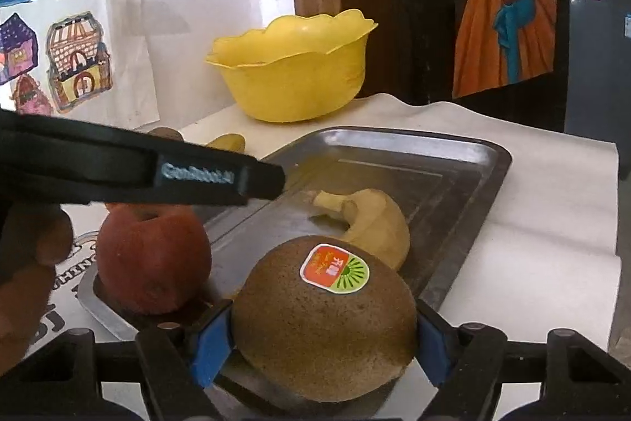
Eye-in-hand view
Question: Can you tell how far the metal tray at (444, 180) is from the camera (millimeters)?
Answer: 321 millimeters.

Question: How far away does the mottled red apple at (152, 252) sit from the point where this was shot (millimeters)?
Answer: 195 millimeters.

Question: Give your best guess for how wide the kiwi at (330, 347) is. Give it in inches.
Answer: 2.1 inches.

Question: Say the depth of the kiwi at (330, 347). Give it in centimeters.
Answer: 10.7 centimeters.

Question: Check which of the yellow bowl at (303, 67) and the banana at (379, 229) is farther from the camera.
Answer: The yellow bowl.

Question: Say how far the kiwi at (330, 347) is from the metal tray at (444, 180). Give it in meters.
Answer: 0.242 meters.

